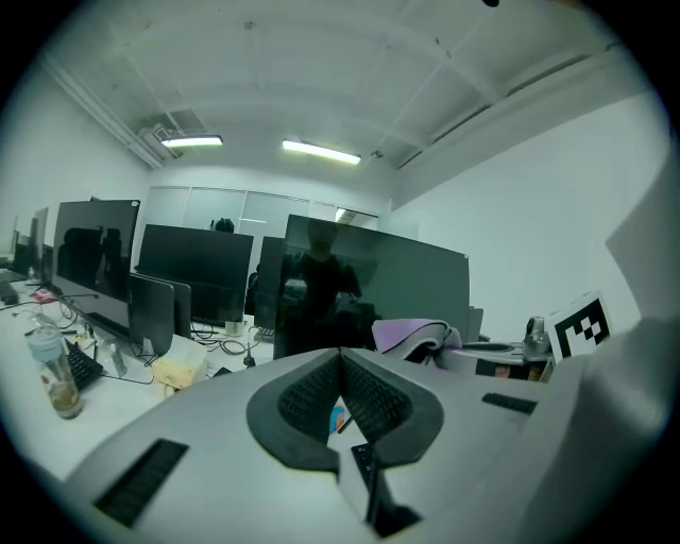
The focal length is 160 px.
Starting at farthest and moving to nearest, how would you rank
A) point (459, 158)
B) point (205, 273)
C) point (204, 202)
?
point (204, 202)
point (459, 158)
point (205, 273)

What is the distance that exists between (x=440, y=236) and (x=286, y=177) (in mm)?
2906

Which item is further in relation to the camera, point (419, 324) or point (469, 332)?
point (469, 332)

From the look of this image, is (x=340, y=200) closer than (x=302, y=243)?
No

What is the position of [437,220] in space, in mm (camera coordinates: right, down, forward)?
(1441, -742, 2133)

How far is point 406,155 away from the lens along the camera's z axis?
9.726ft

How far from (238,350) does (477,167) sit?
288.3 cm

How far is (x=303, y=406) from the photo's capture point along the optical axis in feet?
0.220

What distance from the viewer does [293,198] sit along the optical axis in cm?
288.2

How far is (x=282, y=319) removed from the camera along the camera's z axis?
31.7 centimetres

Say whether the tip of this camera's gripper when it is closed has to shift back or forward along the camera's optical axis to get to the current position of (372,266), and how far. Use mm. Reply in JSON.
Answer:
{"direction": "forward", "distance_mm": 278}

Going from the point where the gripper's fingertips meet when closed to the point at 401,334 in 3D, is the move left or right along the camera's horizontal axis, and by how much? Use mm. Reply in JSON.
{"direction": "right", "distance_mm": 74}

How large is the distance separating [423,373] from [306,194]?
3.329 m

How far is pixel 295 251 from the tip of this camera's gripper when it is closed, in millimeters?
271

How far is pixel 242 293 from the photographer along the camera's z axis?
636 mm

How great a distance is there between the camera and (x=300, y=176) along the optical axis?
286.9 cm

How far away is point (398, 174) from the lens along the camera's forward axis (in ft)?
10.910

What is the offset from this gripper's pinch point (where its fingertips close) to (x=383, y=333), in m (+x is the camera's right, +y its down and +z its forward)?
(0.055, 0.040, 0.114)

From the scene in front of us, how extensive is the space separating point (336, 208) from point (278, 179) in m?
1.280

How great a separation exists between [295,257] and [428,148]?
11.486 ft

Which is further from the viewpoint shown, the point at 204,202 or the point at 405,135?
the point at 204,202

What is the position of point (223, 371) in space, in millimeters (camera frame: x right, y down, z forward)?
(-328, 285, 349)

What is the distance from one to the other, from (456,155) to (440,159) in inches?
14.11

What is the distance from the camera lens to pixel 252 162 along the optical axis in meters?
2.595

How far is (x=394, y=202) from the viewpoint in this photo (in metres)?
3.306

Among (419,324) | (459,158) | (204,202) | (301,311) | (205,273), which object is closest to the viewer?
(419,324)

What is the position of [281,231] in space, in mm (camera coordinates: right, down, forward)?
(-1120, -739, 2890)
